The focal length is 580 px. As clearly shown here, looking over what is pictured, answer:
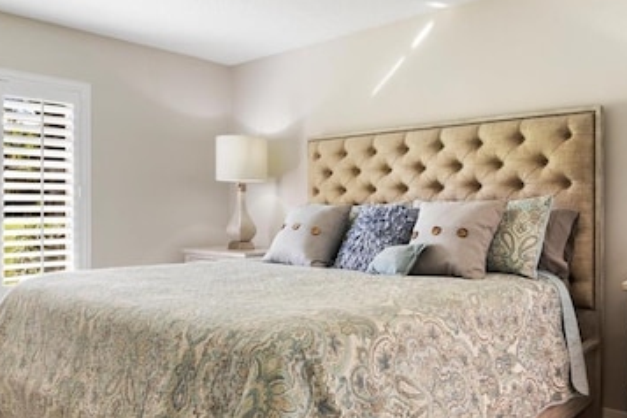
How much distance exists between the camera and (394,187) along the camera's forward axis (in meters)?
3.54

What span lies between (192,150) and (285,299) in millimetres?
2998

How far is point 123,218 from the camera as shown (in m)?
4.24

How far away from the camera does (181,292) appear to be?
2094 mm

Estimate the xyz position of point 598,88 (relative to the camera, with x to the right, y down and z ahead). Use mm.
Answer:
(1439, -608, 2852)

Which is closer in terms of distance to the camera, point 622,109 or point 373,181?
point 622,109

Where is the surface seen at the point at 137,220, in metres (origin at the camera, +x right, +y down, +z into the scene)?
(-1.29, 0.08, 4.33)

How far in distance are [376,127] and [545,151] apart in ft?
4.00

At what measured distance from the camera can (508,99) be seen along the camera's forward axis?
10.4 feet

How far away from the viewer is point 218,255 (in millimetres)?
4067

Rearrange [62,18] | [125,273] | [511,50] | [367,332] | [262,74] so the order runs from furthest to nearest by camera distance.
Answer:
[262,74]
[62,18]
[511,50]
[125,273]
[367,332]

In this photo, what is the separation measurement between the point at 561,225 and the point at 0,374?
2.53 m

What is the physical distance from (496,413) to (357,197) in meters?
2.02

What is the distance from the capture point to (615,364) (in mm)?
2767

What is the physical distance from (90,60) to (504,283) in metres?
3.20

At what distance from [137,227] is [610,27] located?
3.33 m

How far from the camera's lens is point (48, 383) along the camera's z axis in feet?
6.72

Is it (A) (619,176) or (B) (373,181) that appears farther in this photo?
(B) (373,181)

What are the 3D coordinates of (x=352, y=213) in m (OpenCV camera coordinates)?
(0.23, 0.02, 3.33)

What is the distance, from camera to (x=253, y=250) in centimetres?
423

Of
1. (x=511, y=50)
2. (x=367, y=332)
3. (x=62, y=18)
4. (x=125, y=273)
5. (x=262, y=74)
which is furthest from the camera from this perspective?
(x=262, y=74)

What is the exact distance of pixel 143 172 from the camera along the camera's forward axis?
4357 mm

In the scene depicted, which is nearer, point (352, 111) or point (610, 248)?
point (610, 248)
